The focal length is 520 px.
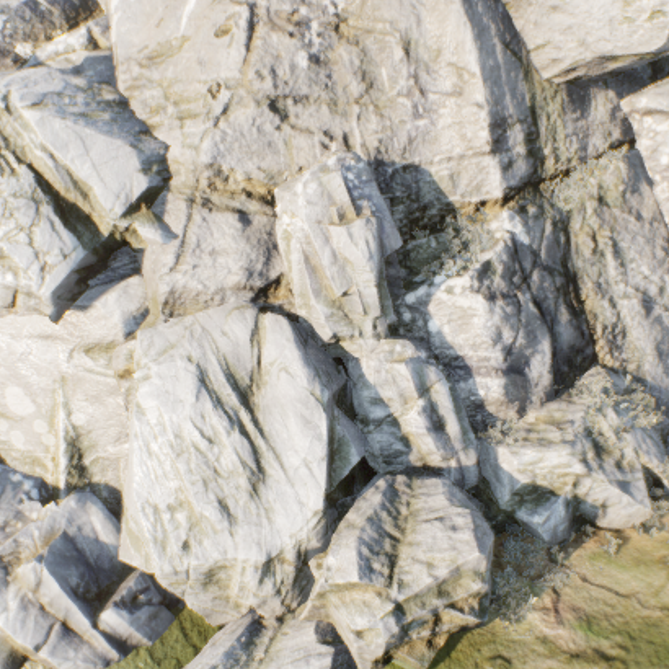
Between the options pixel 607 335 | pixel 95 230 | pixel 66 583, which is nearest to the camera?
pixel 66 583

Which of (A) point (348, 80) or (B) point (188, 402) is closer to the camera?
(B) point (188, 402)

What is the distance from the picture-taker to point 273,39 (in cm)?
1303

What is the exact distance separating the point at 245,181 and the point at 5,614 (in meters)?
11.1

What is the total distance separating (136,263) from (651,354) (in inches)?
526

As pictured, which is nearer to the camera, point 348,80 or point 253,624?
point 253,624

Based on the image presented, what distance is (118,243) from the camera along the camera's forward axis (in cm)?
1271

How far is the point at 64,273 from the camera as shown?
11.9 metres

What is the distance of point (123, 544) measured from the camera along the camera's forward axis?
1146 centimetres

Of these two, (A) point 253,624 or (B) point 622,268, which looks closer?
(A) point 253,624

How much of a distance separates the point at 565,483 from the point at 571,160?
8058 millimetres

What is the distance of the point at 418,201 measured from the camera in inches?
513

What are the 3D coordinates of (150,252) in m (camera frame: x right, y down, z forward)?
(-4.34, -1.88, 12.42)

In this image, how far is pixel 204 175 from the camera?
12.7 meters

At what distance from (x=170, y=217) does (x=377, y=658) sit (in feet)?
34.7

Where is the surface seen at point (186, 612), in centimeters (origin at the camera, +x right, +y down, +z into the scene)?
(-344, 648, 1152)

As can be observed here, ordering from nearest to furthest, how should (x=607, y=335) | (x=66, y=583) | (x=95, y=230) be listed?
(x=66, y=583)
(x=95, y=230)
(x=607, y=335)

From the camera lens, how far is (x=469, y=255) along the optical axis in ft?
40.6

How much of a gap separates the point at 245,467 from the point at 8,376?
21.0 feet

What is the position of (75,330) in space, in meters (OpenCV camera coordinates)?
(-6.22, -0.04, 12.44)

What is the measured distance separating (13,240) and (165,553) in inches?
306

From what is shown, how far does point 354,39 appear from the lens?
13.2 meters

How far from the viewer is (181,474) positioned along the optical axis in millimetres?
10661
